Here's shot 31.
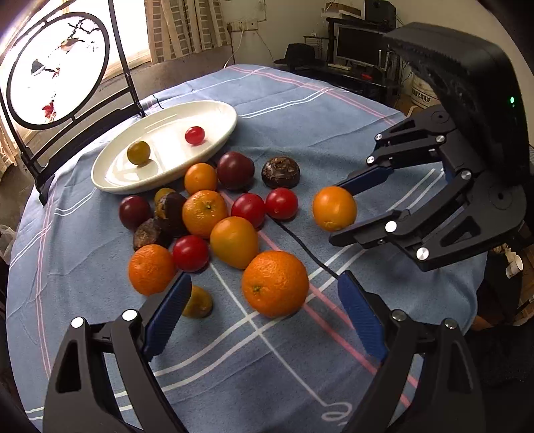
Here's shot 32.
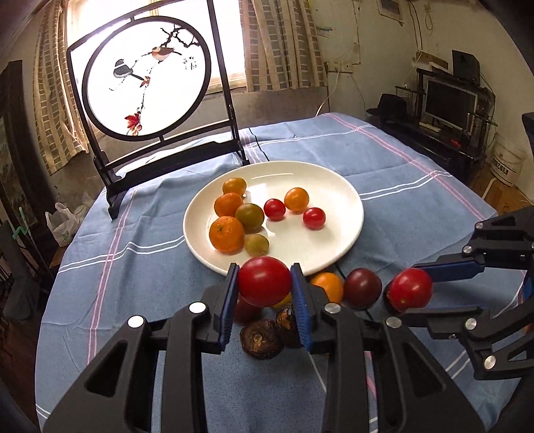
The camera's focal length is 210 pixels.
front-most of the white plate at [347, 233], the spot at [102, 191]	The white plate at [347, 233]
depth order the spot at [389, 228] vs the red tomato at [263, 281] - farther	The spot at [389, 228]
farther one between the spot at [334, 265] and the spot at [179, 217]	The spot at [179, 217]
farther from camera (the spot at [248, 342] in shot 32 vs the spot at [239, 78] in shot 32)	The spot at [239, 78] in shot 32
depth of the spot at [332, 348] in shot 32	62 mm
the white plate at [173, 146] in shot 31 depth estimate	292 mm
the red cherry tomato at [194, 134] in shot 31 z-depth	268 mm
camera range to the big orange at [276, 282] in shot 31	118 mm
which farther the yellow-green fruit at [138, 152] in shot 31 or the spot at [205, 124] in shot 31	The spot at [205, 124] in shot 31
